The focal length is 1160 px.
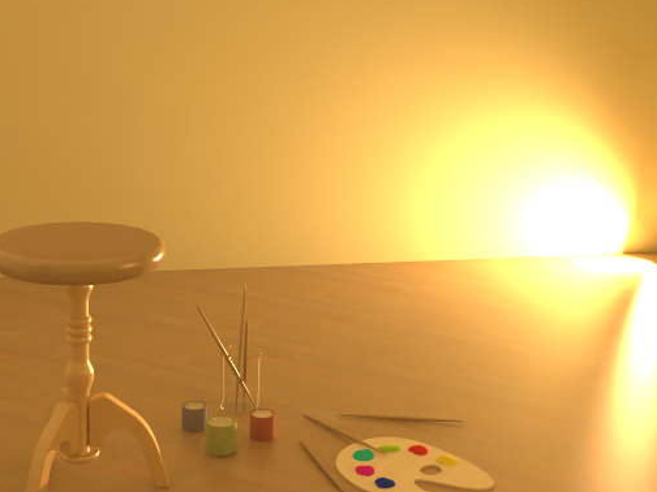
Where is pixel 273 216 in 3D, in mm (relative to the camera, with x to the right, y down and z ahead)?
(-201, -108, 4260)

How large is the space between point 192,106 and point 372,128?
669 millimetres

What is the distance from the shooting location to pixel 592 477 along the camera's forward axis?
2657mm

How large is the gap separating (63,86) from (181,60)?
0.40m

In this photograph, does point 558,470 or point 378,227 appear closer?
point 558,470

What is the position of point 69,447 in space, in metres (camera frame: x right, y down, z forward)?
(-0.53, 0.42, 2.45)

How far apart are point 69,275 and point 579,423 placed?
141 cm

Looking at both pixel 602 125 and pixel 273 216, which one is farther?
pixel 602 125

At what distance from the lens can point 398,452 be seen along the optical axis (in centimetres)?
275

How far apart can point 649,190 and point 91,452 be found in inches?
115

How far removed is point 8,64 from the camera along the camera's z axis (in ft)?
12.7

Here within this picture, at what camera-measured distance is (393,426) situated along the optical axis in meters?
2.91

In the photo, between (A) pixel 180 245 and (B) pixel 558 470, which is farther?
(A) pixel 180 245

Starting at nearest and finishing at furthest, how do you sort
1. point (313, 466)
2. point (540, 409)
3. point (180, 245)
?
point (313, 466)
point (540, 409)
point (180, 245)

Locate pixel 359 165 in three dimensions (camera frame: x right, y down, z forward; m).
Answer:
(0.12, -0.30, 4.30)

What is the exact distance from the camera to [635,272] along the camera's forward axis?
443 centimetres

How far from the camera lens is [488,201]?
14.7 feet

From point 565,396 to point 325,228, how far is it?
4.72 ft

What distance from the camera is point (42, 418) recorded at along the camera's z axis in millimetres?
2604

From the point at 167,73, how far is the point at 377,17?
780mm

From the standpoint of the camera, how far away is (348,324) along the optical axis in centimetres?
368

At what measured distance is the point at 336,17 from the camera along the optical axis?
413cm

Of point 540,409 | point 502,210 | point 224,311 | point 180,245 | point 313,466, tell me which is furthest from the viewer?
point 502,210
